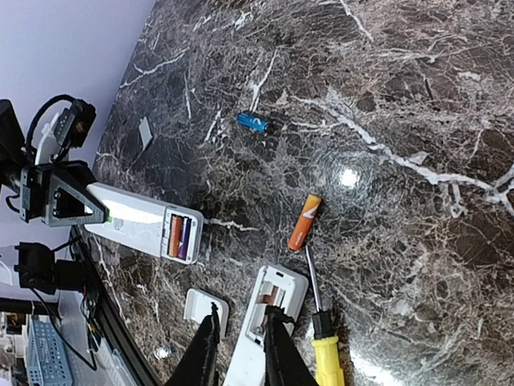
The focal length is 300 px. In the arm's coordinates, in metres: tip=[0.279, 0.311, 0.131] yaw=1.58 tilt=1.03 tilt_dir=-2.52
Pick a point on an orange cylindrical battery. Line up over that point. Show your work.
Orange cylindrical battery: at (303, 226)
Where the gripper would land: (370, 295)
Offset right in the picture: about -0.046 m
Offset up in the picture: about 0.052 m
Picture right, in the arm's axes = (cos(yaw), sin(yaw)) = (cos(1.58), sin(1.58)) = (-0.009, 1.000)
Picture up, in the arm's axes = (-sin(yaw), cos(yaw)) = (-1.000, -0.009)
Move = offset right * picture right + offset up * picture up = -0.046 * (-0.009, 1.000) + 0.052 * (-1.000, -0.009) = (-0.052, -0.046) m
Goal = tip + move = (0.279, 0.311) + (-0.052, -0.046) = (0.227, 0.265) m
Distance to move = sqrt((-0.052)^2 + (-0.046)^2) = 0.069 m
Lined up already (within 0.02 m)? 0.069 >= 0.02, so no
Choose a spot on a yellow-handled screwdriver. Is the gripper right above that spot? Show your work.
Yellow-handled screwdriver: at (330, 373)
Where the gripper would land: (370, 295)
Offset right in the picture: about -0.023 m
Offset up in the picture: about -0.053 m
Picture right, in the arm's axes = (cos(yaw), sin(yaw)) = (cos(1.58), sin(1.58)) = (-0.009, 1.000)
Picture up, in the arm's axes = (-sin(yaw), cos(yaw)) = (-1.000, -0.009)
Move = offset right * picture right + offset up * picture up = -0.023 * (-0.009, 1.000) + (-0.053) * (-1.000, -0.009) = (0.053, -0.023) m
Goal = tip + move = (0.279, 0.311) + (0.053, -0.023) = (0.332, 0.288) m
Distance to move = sqrt(0.053^2 + (-0.023)^2) = 0.058 m
Lined up (within 0.02 m)? 0.058 >= 0.02, so no
